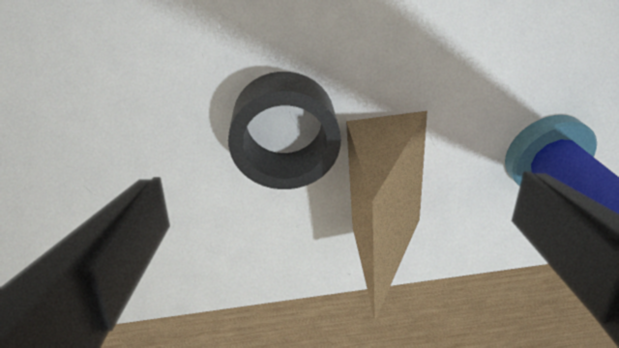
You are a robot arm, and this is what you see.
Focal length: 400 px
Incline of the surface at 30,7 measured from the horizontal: 0 degrees
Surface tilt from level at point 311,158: 90 degrees
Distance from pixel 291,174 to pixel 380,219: 10.4cm
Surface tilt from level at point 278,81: 90 degrees
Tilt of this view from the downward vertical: 35 degrees
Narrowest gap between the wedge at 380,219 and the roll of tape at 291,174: 1.2cm
